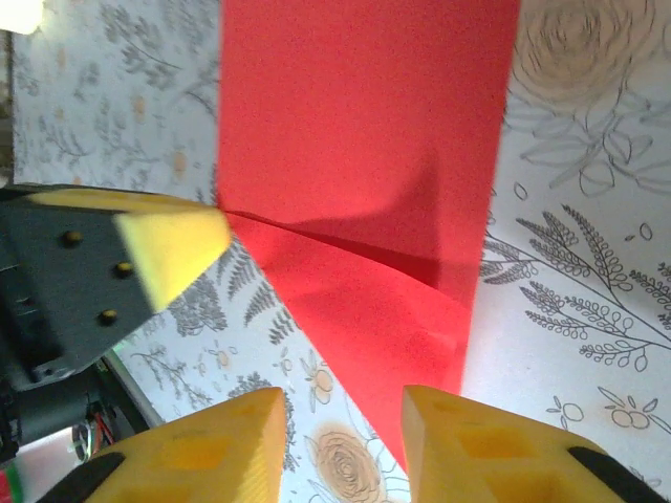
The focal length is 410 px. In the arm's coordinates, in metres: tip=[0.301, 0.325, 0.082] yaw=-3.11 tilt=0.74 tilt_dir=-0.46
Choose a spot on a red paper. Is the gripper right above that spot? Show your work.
Red paper: pixel (362, 105)
Going straight down, the gripper lands at: (461, 332)
Gap right in the picture ~ -0.035 m
Gap up in the picture ~ 0.083 m
Picture right, in the arm's axes = (cos(yaw), sin(yaw)) = (cos(-3.11), sin(-3.11)) = (-1.000, -0.032)
Picture up, in the arm's axes = (-sin(yaw), cos(yaw)) = (0.032, -1.000)
Move = gap right * picture right + gap up * picture up = -0.035 * (-1.000, -0.032) + 0.083 * (0.032, -1.000) = (0.038, -0.082) m
New position = tip + move = (0.301, 0.325) + (0.038, -0.082) = (0.339, 0.243) m
Length of the move = sqrt(0.038**2 + (-0.082)**2) = 0.090 m
Lined up (within 0.02 m)? 0.090 >= 0.02, so no
